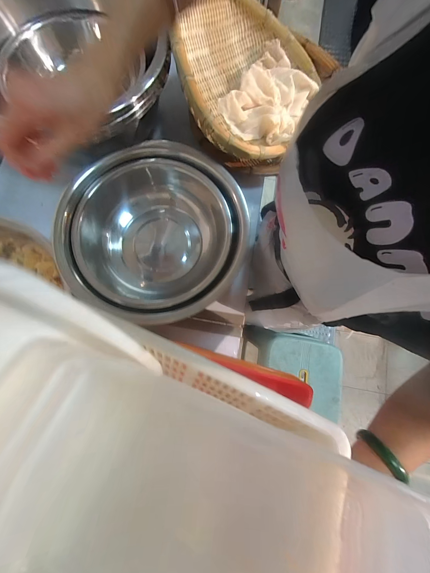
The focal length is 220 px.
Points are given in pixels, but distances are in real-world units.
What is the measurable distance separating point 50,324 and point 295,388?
1.106 ft

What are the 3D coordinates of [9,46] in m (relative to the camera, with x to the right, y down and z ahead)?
(-0.418, -0.488, 0.455)

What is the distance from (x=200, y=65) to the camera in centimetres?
48.6

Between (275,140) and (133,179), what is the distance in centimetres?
32.8

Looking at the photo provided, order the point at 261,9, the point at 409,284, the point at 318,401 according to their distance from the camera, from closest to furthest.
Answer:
the point at 409,284 < the point at 261,9 < the point at 318,401

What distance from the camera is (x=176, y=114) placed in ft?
1.809

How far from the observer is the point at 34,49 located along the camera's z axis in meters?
0.461

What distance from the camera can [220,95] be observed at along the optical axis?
0.529 m

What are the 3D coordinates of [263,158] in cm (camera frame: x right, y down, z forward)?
(9.7, -25.7, 44.8)

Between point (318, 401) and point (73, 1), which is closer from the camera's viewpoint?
point (73, 1)

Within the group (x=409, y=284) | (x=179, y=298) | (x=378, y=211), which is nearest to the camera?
(x=409, y=284)

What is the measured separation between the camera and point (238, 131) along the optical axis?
520 mm

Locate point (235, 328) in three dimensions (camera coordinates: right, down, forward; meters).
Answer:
(0.046, 0.092, 0.492)

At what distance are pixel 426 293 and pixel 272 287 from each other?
0.997ft

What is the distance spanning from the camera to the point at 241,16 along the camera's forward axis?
0.484m

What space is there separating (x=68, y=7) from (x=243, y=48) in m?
0.380

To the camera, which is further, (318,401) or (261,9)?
(318,401)

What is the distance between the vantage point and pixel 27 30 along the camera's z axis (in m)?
0.453

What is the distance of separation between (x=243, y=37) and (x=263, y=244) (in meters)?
0.499

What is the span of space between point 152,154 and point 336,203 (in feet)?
1.296

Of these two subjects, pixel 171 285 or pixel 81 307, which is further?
pixel 171 285

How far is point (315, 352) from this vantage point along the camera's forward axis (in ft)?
2.656

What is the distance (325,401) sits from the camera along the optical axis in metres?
0.769
